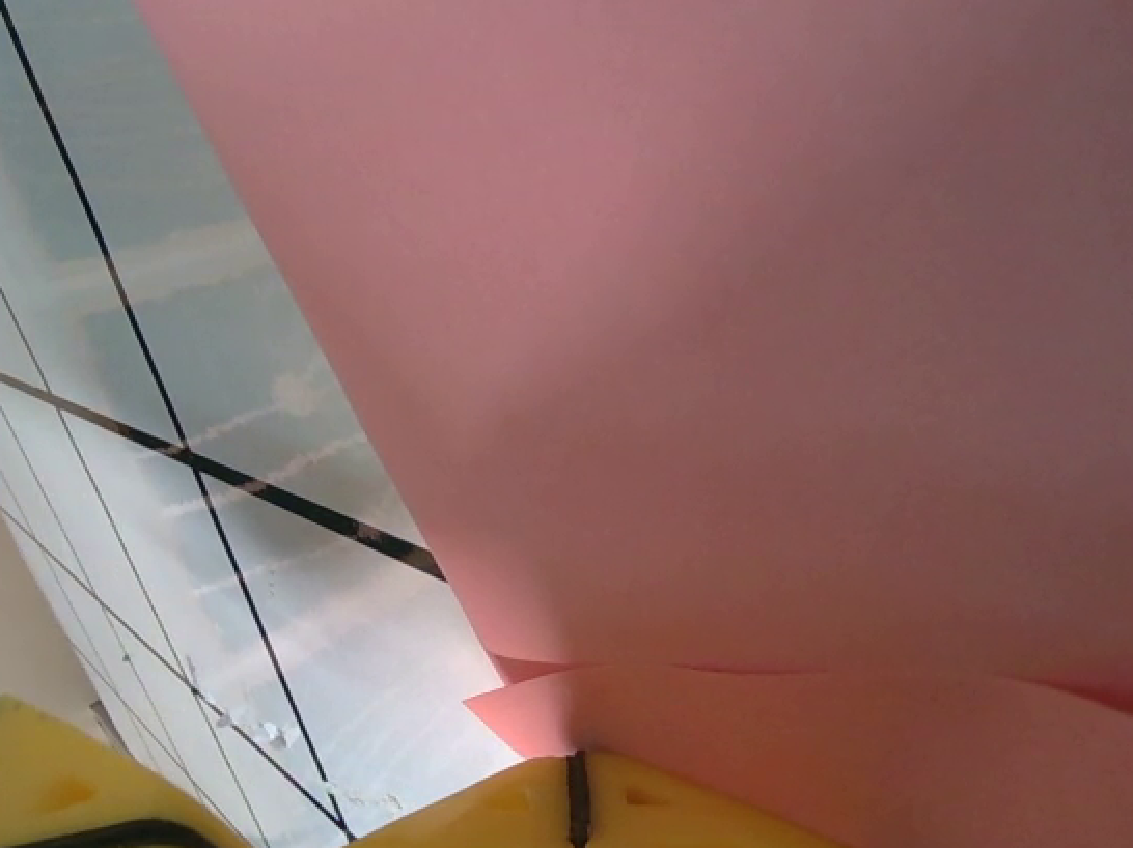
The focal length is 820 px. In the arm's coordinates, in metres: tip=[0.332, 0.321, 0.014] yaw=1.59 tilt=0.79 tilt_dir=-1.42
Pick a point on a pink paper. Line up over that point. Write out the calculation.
Pink paper: pixel (1061, 826)
Where the gripper would land: (603, 783)
Error right in the picture ~ 0.042 m
Error up in the picture ~ 0.031 m (as if seen from straight overhead; perspective puts the point's pixel below the landing spot)
Picture right, in the arm's axes = (cos(yaw), sin(yaw)) = (cos(1.59), sin(1.59)) = (-0.019, 1.000)
Picture up, in the arm's axes = (-sin(yaw), cos(yaw)) = (-1.000, -0.019)
Move = error right * picture right + error up * picture up = 0.042 * (-0.019, 1.000) + 0.031 * (-1.000, -0.019) = (-0.032, 0.041) m
New position = tip + move = (0.332, 0.321) + (-0.032, 0.041) = (0.300, 0.362) m
Distance to move = sqrt((-0.032)**2 + 0.041**2) = 0.052 m
Lined up already (within 0.02 m)? 0.052 >= 0.02, so no
